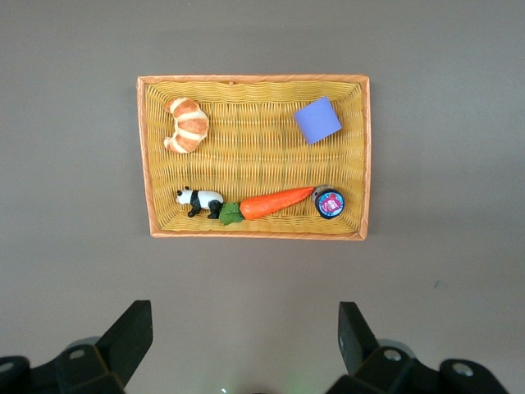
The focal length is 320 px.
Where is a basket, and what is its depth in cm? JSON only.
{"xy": [254, 153], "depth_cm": 61.0}
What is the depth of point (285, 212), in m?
0.62
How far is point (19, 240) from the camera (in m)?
0.66
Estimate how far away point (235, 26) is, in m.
0.58
